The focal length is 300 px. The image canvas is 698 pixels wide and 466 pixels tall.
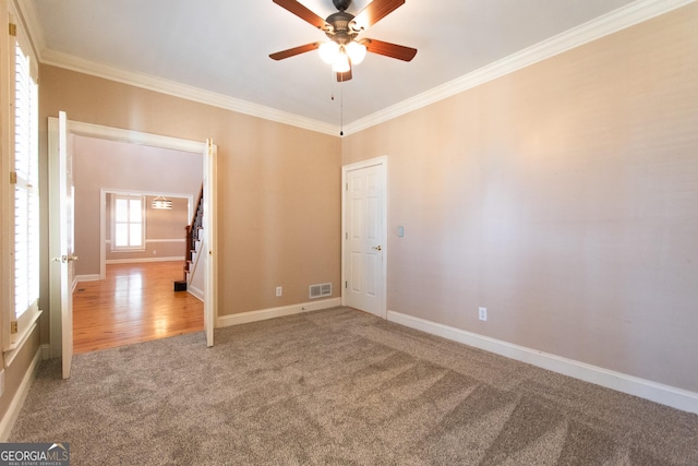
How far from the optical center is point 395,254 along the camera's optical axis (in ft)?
13.0

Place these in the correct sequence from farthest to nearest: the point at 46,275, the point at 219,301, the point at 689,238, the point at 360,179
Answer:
the point at 360,179 > the point at 219,301 > the point at 46,275 > the point at 689,238

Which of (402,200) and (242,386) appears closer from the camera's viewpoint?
(242,386)

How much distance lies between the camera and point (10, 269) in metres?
1.84

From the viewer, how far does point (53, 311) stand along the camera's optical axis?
2773 millimetres

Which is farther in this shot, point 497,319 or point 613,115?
point 497,319

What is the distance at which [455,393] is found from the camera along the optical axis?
7.31 feet

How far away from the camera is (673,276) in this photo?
2070 millimetres

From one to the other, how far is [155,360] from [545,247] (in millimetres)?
3672

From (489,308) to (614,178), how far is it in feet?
4.97

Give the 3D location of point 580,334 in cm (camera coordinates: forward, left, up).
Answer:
(246, -189, -83)

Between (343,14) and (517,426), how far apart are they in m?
2.86

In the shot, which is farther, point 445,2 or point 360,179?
point 360,179

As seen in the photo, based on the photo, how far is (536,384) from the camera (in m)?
2.37

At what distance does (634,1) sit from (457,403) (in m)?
3.10

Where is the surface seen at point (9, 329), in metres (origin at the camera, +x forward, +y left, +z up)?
(1.82, 2.05, -0.58)

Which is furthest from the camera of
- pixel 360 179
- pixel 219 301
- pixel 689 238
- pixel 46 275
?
pixel 360 179

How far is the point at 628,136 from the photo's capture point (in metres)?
2.23

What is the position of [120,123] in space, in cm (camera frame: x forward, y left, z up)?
(309, 234, 112)

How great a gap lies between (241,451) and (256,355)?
1.29m

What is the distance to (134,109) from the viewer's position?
317 cm

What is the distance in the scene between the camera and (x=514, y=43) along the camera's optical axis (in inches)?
103

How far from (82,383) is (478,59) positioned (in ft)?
14.3
